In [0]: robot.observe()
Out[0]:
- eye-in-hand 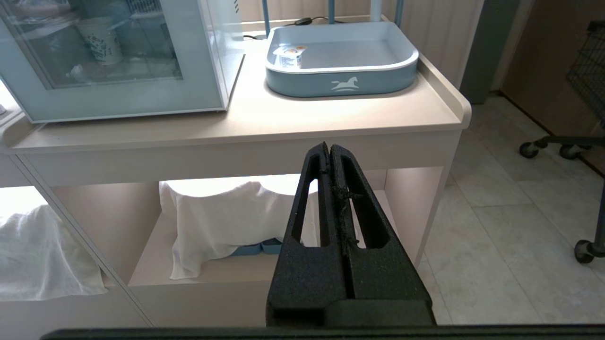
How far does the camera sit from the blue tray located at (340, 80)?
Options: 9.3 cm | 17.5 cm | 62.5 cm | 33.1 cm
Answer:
62.5 cm
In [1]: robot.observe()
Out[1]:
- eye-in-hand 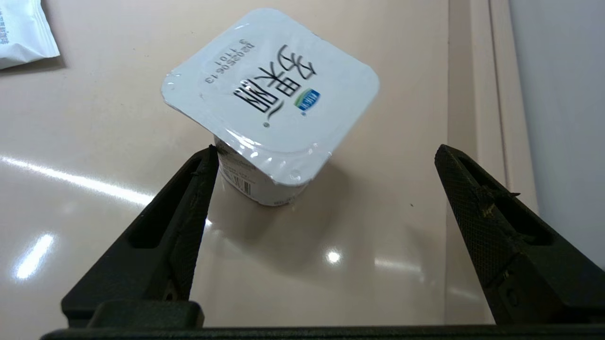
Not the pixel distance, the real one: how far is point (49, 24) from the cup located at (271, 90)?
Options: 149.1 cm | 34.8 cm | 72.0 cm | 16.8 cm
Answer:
16.8 cm
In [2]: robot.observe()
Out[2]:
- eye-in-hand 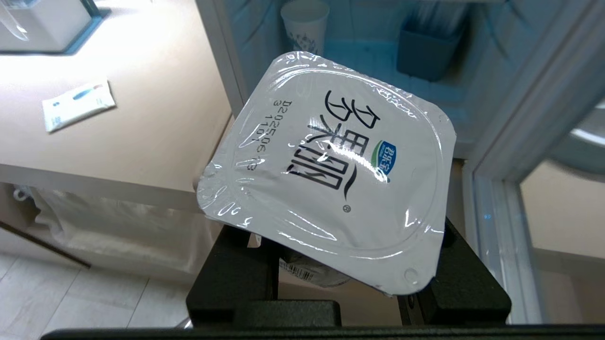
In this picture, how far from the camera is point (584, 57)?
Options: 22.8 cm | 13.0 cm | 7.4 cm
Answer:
22.8 cm
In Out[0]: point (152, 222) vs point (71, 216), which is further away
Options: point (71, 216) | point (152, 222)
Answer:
point (152, 222)
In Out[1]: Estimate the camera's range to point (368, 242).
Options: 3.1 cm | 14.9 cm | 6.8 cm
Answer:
14.9 cm
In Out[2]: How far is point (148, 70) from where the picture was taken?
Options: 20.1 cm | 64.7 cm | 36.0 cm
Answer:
64.7 cm
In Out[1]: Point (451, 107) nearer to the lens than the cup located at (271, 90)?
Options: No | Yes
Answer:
No
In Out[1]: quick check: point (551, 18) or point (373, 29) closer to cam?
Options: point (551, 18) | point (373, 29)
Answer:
point (551, 18)
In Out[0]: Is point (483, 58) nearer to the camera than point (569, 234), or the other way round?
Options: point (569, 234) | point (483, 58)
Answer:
point (569, 234)
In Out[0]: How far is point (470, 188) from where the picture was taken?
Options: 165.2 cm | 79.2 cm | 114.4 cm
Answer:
165.2 cm
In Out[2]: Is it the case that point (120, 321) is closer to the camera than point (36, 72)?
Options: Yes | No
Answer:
No
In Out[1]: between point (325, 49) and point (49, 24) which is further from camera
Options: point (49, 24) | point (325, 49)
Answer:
point (49, 24)
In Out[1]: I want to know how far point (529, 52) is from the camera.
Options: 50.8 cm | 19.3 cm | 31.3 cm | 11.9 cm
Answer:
19.3 cm
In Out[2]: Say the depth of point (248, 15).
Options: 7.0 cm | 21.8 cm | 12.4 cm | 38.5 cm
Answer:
38.5 cm
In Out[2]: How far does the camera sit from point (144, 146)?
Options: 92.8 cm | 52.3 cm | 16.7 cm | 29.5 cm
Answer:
52.3 cm
